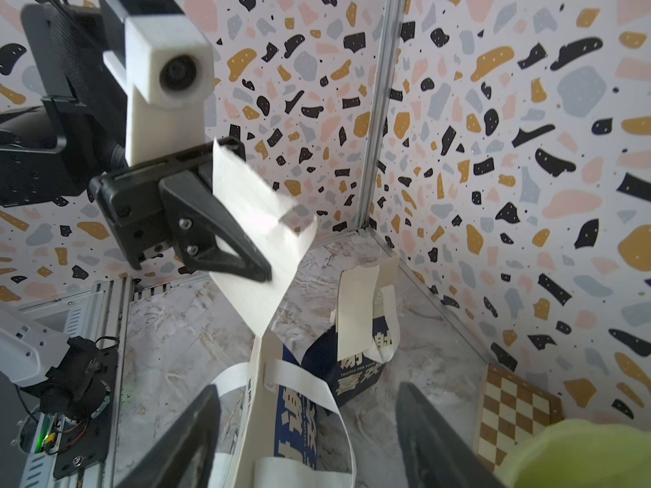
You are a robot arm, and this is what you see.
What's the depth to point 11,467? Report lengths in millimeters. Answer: 407 mm
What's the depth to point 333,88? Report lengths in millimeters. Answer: 686 mm
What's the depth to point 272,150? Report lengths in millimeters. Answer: 708 mm
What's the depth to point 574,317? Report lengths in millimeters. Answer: 480 mm
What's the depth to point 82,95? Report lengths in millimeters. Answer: 185 mm
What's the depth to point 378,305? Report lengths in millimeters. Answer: 445 mm
